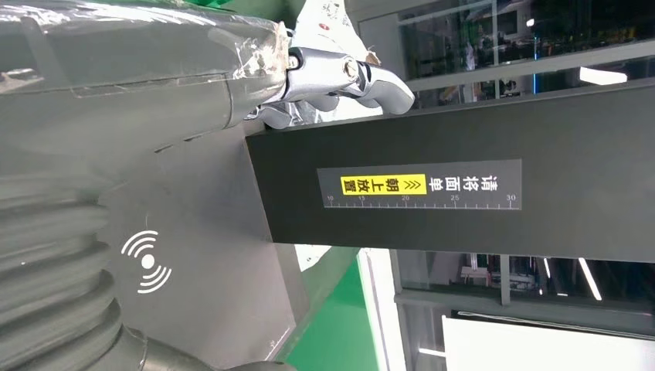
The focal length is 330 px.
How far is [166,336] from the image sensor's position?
31.2 centimetres

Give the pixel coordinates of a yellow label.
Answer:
[384,184]
